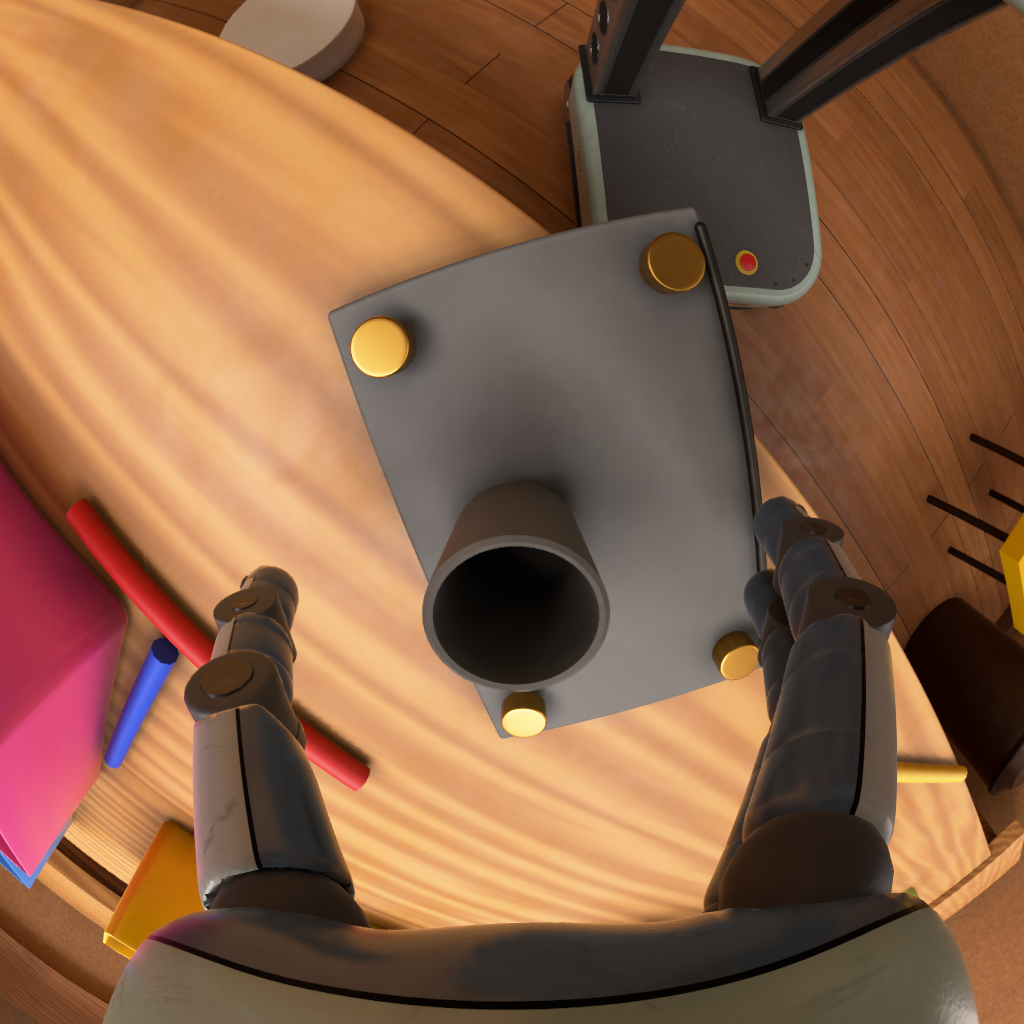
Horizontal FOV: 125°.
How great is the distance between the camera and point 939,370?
0.981 metres

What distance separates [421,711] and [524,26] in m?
1.390

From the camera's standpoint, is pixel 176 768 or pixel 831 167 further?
pixel 831 167

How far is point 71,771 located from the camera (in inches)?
6.96

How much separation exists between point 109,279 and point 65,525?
132mm

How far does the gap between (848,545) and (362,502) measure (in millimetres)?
1496

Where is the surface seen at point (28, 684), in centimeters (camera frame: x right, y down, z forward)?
(-20.4, 7.3, 11.2)

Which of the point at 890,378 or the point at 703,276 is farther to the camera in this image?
the point at 890,378

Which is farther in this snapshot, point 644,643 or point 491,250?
point 644,643

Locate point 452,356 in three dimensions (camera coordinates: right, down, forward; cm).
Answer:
(-1.8, -4.6, 13.4)

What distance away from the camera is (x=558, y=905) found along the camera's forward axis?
282mm

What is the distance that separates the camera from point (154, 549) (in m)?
0.174

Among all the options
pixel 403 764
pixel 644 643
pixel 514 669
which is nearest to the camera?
pixel 514 669

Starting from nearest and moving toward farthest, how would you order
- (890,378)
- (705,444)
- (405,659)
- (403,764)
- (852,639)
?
(852,639) → (705,444) → (405,659) → (403,764) → (890,378)

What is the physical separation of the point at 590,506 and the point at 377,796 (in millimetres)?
208

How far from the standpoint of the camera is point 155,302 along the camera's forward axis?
0.447 ft

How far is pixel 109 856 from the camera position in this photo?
349 millimetres

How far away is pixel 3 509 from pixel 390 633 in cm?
23.0

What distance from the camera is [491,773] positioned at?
0.216 meters

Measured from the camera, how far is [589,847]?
0.245 m

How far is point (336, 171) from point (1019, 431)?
2216 millimetres

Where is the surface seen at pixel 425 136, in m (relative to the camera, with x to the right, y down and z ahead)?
(-0.201, -0.874, 0.836)

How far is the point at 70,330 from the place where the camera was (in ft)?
0.448
